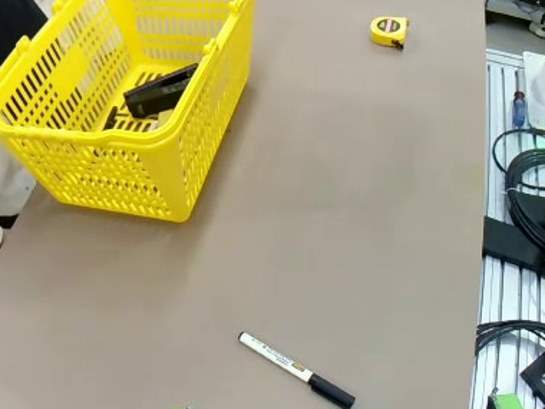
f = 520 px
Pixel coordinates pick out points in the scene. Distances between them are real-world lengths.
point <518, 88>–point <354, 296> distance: 664 mm.
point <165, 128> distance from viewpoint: 456 mm.
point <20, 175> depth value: 744 mm.
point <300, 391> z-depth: 495 mm.
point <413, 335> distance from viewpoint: 521 mm.
